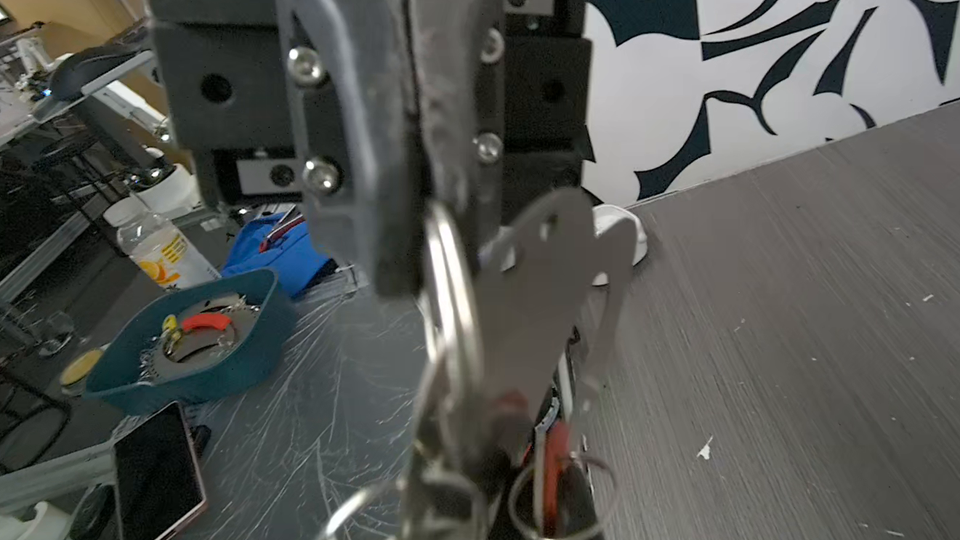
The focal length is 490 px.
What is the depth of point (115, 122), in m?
0.982
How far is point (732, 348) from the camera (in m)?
0.465
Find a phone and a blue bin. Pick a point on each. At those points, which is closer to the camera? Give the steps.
Phone: at (160, 492), depth ~ 50.1 cm
Blue bin: at (112, 383), depth ~ 62.6 cm
Depths: 50.1 < 62.6
Closer: phone
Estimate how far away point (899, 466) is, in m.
0.357
